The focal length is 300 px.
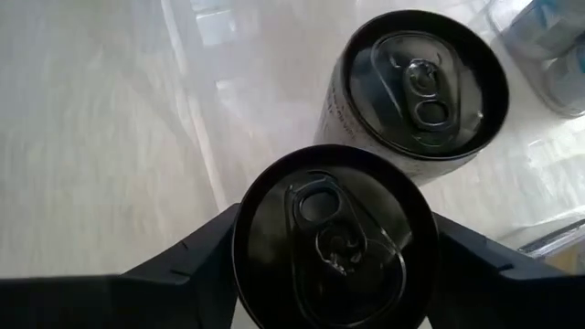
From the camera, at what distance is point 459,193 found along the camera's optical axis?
0.250 metres

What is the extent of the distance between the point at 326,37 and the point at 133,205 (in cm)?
22.5

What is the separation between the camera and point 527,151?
0.872 feet

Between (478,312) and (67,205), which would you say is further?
(67,205)

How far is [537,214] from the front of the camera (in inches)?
9.83

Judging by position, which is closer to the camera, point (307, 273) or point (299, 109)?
point (307, 273)

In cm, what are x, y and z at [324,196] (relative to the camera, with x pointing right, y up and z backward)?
(0.7, -0.8, -8.3)

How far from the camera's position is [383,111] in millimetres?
93

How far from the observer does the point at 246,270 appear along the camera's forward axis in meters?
0.079

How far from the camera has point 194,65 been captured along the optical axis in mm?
266

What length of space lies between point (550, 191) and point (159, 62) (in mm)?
363

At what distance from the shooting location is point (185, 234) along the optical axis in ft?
0.734

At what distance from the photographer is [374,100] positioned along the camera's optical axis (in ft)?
0.307

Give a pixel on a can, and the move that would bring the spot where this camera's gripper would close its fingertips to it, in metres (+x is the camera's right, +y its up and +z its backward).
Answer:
(334, 237), offset (-0.001, 0.000, 0.031)

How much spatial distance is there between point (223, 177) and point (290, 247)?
0.170 metres

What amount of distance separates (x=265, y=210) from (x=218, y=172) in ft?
0.542

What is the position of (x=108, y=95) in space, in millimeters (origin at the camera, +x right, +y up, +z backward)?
(-162, 60, -251)

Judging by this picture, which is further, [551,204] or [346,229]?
[551,204]
